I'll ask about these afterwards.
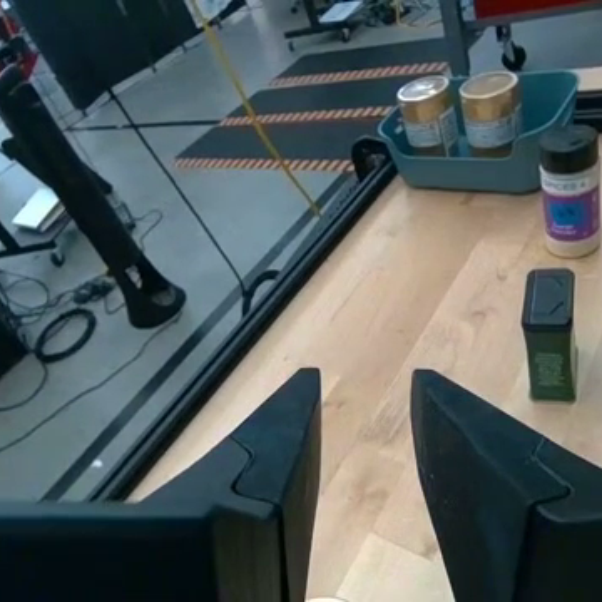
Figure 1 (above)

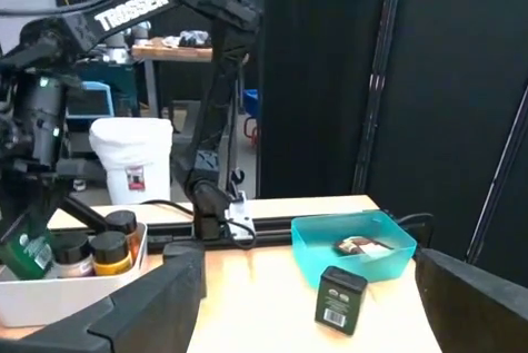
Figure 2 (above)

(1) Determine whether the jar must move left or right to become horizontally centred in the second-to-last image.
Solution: Left
